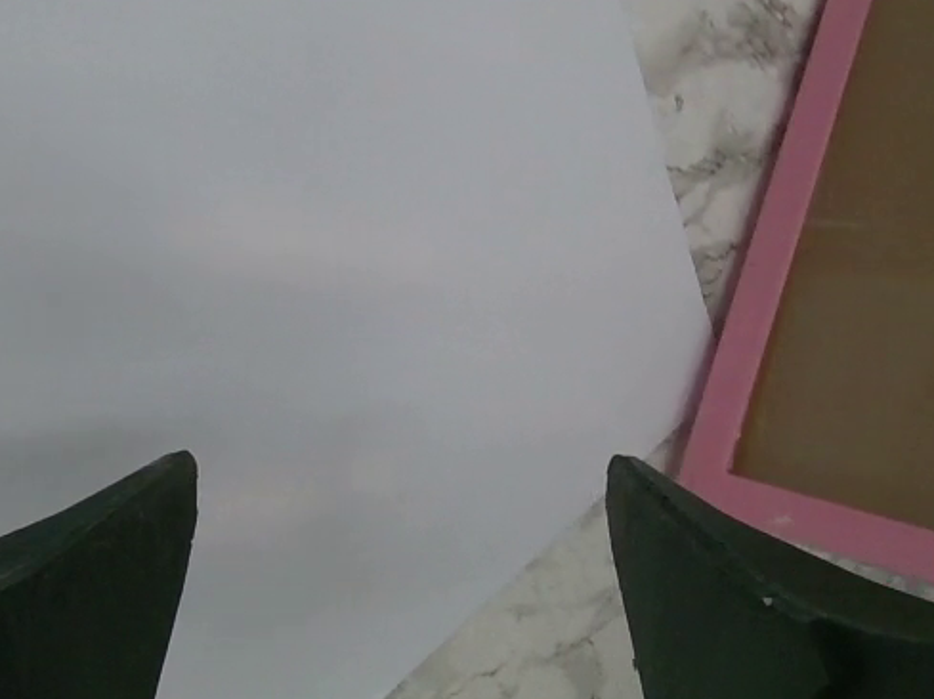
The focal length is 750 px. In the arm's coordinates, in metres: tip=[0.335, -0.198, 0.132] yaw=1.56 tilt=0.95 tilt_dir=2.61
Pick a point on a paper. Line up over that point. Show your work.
Paper: at (289, 195)
Where the gripper would land: (210, 410)
Offset right in the image ≈ 0.028 m
Offset up in the image ≈ 0.071 m
Image right, in the arm's axes = (cos(yaw), sin(yaw)) = (cos(1.56), sin(1.56)) = (0.011, 1.000)
Image up, in the arm's axes = (-sin(yaw), cos(yaw)) = (-1.000, 0.011)
Move = offset right × image right + offset up × image up = 0.028 × (0.011, 1.000) + 0.071 × (-1.000, 0.011) = (-0.071, 0.029) m
Target = tip + move = (0.335, -0.198) + (-0.071, 0.029) = (0.264, -0.169) m
Length of the move = √((-0.071)² + 0.029²) = 0.077 m
Lined up before moving (within 0.02 m)? 0.077 ≥ 0.02, so no
